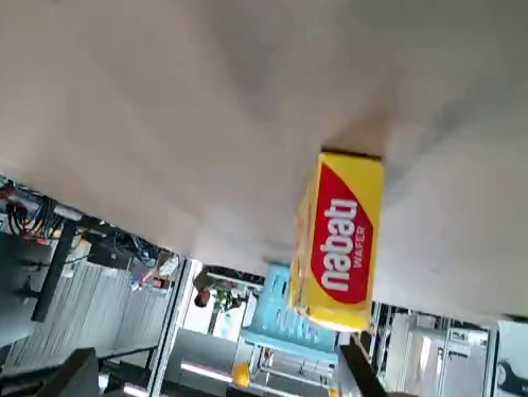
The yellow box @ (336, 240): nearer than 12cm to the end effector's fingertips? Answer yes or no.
Yes.
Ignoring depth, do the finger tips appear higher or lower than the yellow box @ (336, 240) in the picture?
Lower.
